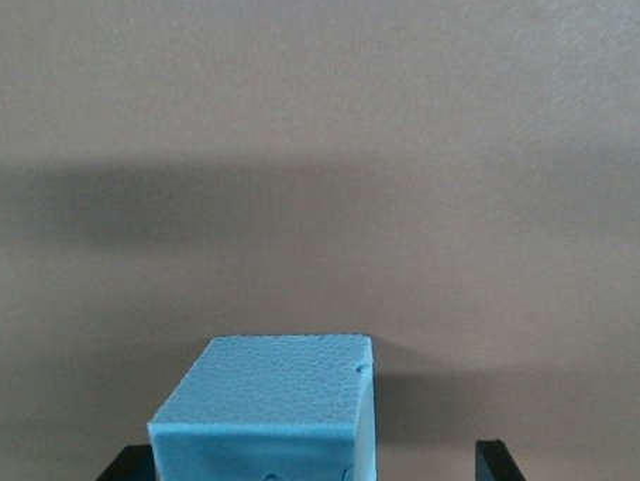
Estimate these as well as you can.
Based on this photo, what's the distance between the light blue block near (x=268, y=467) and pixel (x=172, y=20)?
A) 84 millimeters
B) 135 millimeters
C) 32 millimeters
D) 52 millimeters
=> B
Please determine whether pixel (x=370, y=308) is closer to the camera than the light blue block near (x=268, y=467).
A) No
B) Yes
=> A
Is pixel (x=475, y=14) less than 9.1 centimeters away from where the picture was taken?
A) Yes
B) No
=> B
